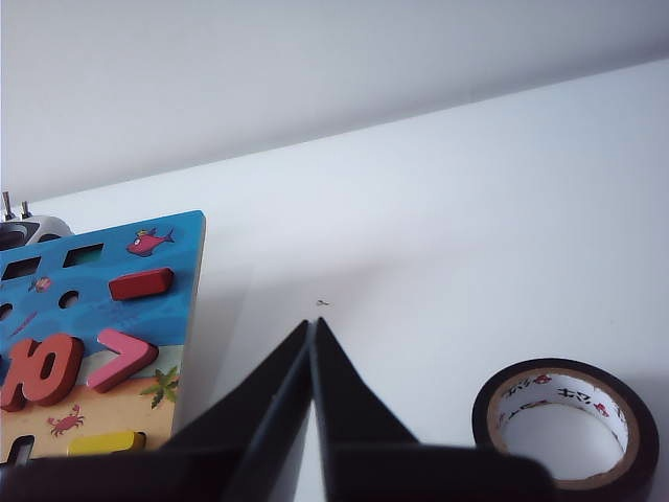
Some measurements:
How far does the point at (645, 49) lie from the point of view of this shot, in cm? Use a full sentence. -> The range from the camera to the point at (645, 49) is 47.9 centimeters.
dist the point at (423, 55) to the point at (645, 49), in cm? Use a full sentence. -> The 3D distance between the point at (423, 55) and the point at (645, 49) comes to 22.2 centimeters.
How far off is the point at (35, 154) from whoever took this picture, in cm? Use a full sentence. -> The point at (35, 154) has a depth from the camera of 56.4 centimeters.
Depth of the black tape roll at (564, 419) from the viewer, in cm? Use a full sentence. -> Seen from the camera, the black tape roll at (564, 419) lies at a depth of 19.1 centimeters.
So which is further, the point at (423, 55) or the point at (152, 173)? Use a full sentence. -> Between the point at (423, 55) and the point at (152, 173), the one lying at greater depth is the point at (152, 173).
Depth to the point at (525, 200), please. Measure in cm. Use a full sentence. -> The distance between the lens and the point at (525, 200) is 32.9 centimeters.
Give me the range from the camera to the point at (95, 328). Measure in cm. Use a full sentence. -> Relative to the camera, the point at (95, 328) sits at a depth of 25.8 centimeters.
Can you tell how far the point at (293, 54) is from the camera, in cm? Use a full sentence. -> The point at (293, 54) has a depth from the camera of 49.2 centimeters.
